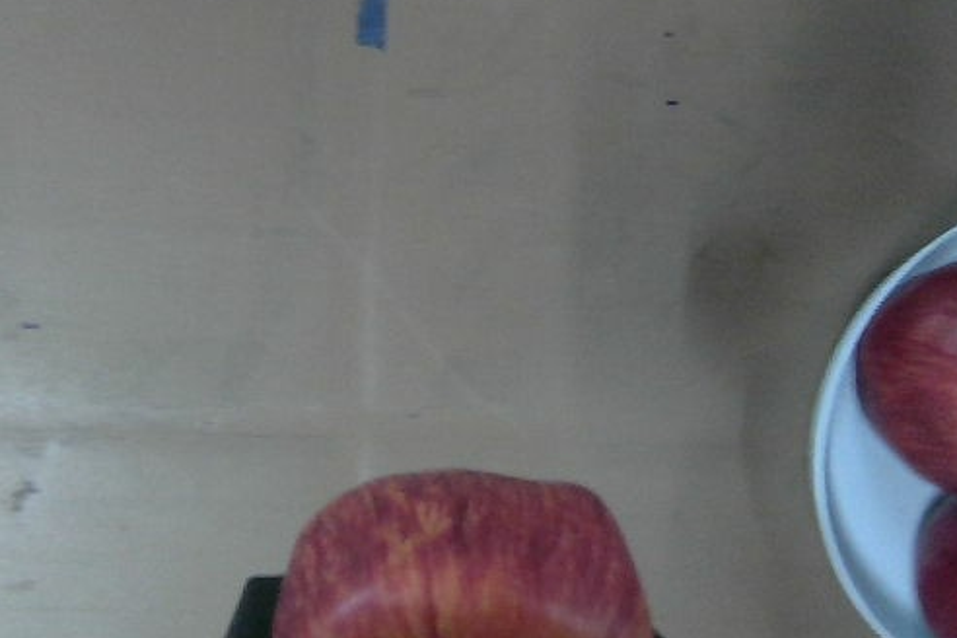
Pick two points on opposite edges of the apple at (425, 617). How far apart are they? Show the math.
Physical size: about 5.0 cm
Edge pixels: (275, 617), (648, 617)
Size in the image = 648 - 275 = 373 px
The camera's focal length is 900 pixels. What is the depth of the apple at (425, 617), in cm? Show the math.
Depth = focal length * physical size / size in the image = 900 * 5.0 / 373 = 12.1 cm
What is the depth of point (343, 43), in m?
0.314
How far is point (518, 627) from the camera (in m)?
0.112
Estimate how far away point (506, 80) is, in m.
0.318
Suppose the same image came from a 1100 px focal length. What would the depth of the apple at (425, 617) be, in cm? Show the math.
Depth = focal length * physical size / size in the image = 1100 * 5.0 / 373 = 14.7 cm
